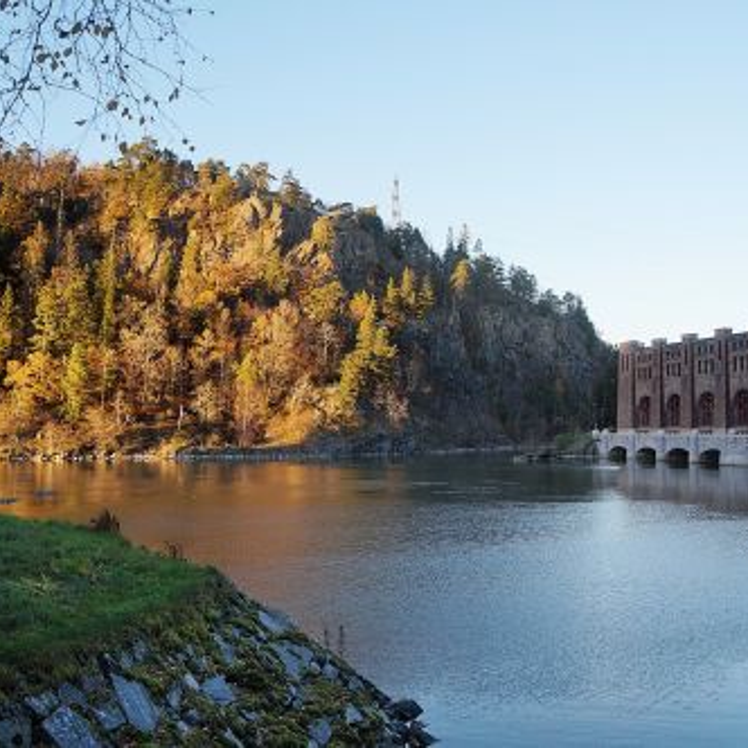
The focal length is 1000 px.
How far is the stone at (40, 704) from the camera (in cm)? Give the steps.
Edge pixels: (28, 695), (48, 716)
Actual size: about 28.5 cm
Size in pixels = sqrt((48 - 28)^2 + (716 - 695)^2) = 29 px
Depth = focal length * actual size / size in pixels = 1000 * 28.5 / 29 = 982.8 cm
